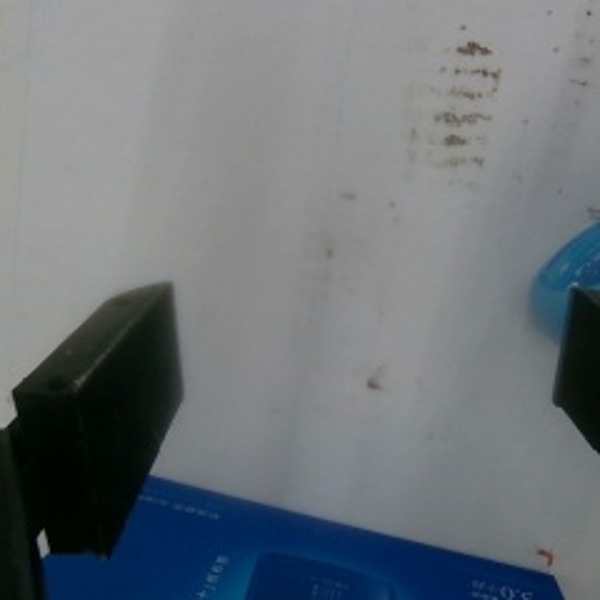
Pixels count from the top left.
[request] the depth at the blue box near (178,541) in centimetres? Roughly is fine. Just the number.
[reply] 27
